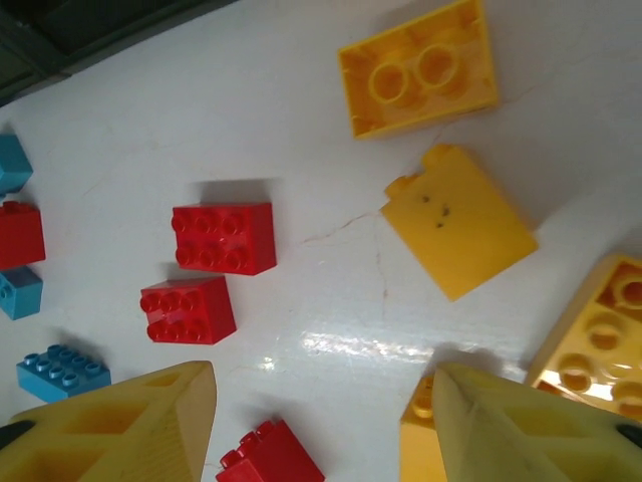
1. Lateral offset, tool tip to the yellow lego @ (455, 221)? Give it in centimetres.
Right 4.0 cm
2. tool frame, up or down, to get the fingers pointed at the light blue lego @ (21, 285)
Down
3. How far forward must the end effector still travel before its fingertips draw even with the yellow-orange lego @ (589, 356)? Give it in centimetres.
2.4 cm
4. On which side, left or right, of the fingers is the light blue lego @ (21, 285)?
Left
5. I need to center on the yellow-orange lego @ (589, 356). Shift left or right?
Right
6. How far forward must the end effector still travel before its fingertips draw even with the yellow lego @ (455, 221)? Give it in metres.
0.042 m
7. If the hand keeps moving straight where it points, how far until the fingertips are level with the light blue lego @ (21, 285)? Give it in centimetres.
17.9 cm
